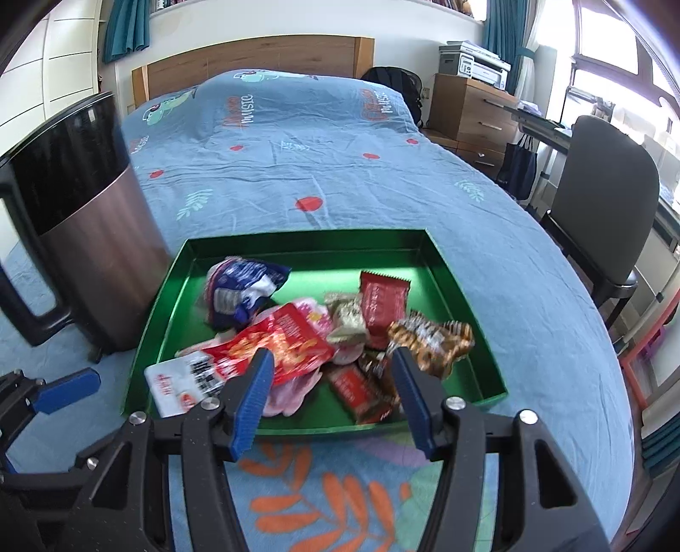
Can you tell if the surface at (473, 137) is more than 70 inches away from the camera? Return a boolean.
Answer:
False
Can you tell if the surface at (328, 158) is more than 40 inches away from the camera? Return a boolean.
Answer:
False
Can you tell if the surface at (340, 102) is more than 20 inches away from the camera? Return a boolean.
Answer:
True
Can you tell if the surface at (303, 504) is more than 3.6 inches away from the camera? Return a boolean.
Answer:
True
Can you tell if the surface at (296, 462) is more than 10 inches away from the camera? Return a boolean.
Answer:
False
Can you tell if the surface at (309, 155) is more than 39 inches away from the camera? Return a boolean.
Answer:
False
